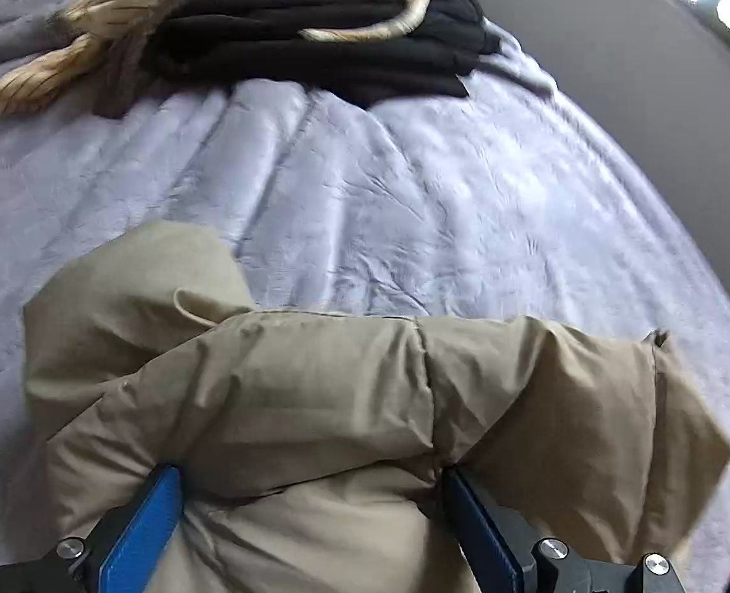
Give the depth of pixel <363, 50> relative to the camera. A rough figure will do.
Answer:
Approximately 37 cm.
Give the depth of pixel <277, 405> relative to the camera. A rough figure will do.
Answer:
Approximately 10 cm.
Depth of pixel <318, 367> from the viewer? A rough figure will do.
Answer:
Approximately 10 cm.
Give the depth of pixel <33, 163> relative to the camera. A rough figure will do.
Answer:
Approximately 26 cm.
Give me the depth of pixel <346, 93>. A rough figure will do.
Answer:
Approximately 38 cm.
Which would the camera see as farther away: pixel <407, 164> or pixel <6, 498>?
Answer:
Pixel <407, 164>.
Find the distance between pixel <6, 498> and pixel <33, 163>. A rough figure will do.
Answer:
Approximately 30 cm.
